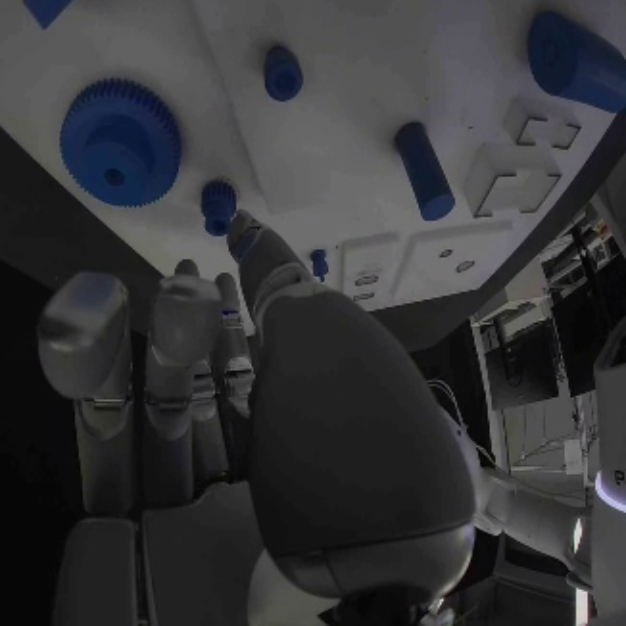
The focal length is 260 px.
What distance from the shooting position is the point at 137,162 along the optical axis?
0.293 ft

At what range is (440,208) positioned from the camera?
106 millimetres

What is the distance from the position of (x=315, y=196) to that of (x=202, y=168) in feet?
0.22

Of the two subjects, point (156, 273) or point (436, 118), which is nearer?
point (436, 118)

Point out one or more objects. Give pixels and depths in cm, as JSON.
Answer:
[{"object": "blue gear", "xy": [118, 137], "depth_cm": 7.8}]

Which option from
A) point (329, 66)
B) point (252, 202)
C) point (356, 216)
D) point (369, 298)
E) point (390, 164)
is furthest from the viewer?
point (369, 298)

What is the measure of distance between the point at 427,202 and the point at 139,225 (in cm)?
17.4

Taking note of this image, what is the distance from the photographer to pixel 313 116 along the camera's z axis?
0.10 meters

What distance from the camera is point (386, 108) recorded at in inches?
4.06

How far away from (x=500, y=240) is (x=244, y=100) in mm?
268

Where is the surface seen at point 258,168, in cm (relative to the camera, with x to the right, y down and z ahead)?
(-2.6, -6.0, 12.2)

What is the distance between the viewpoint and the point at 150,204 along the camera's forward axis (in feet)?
0.45

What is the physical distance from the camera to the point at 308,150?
0.12m

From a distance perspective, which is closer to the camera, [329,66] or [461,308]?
[329,66]

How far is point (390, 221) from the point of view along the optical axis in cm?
20.0

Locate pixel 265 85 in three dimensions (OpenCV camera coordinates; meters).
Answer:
(-0.014, -0.063, 0.075)

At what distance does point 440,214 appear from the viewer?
0.357 ft

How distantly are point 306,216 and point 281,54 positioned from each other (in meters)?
0.11
